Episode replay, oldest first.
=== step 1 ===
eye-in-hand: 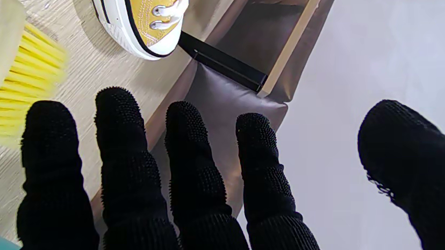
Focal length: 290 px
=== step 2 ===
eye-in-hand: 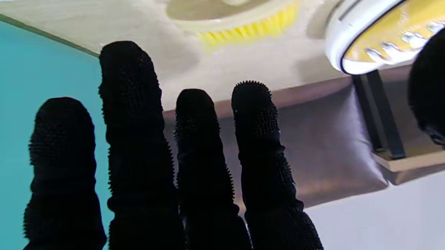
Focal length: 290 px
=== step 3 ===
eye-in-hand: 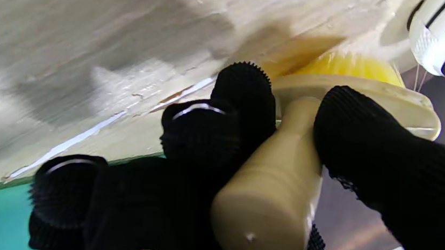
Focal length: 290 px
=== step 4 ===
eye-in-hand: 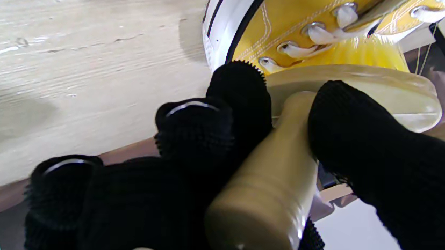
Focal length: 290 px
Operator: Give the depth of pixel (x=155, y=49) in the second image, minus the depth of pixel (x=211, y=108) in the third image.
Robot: 6.9 in
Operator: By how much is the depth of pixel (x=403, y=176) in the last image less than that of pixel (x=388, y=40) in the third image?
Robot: 6.3 in
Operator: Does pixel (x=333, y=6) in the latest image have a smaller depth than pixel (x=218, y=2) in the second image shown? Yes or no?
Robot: Yes
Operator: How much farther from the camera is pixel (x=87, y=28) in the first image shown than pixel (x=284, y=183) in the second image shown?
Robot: 5.0 in
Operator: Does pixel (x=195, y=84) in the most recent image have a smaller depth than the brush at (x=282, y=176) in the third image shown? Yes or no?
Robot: No
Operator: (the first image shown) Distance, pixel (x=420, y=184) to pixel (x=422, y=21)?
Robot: Roughly 32.7 in
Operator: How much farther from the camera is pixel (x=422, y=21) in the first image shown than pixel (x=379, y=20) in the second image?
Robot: 20.3 in
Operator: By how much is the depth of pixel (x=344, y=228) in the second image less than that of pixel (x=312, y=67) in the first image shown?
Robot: 3.6 in
